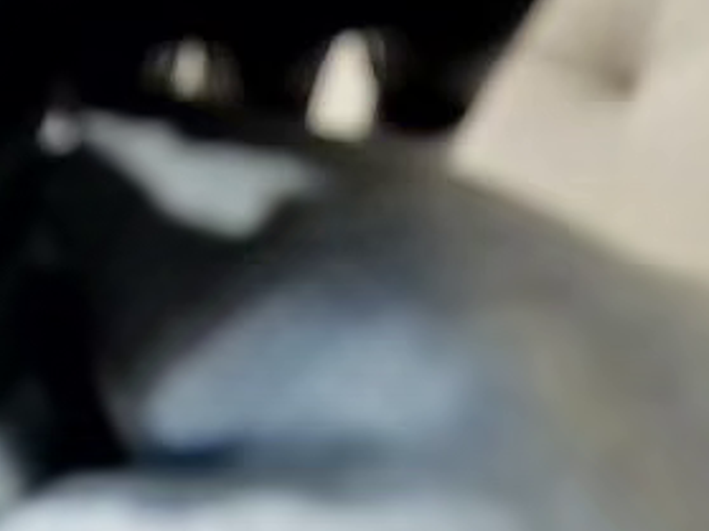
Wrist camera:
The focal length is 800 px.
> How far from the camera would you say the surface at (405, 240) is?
8.1cm
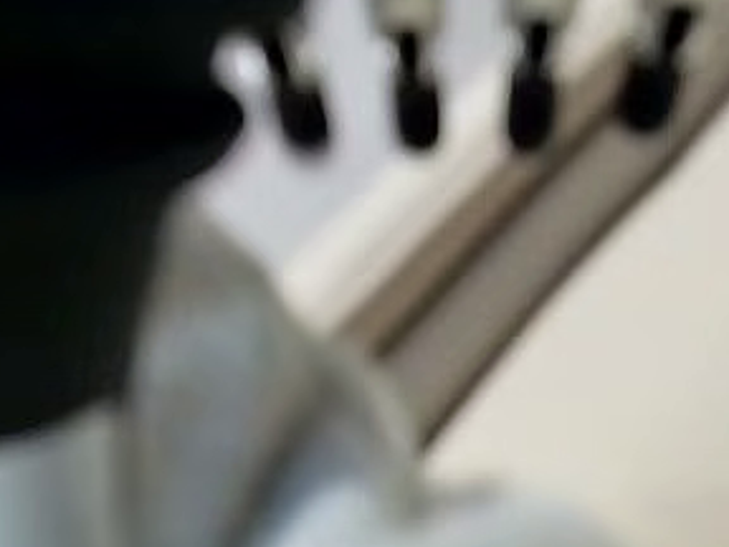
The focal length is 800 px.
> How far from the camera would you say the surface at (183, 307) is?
10.3cm
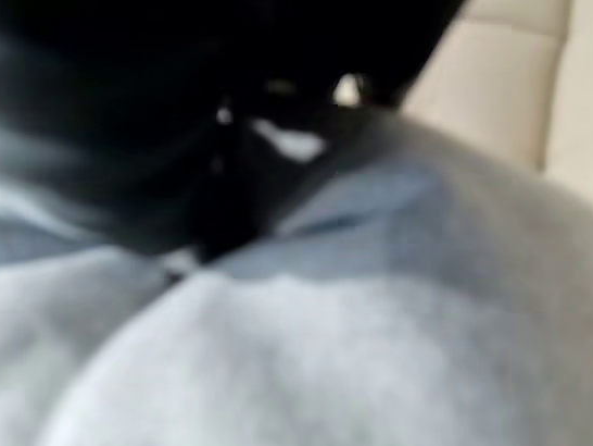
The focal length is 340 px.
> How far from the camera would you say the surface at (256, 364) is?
5.6cm
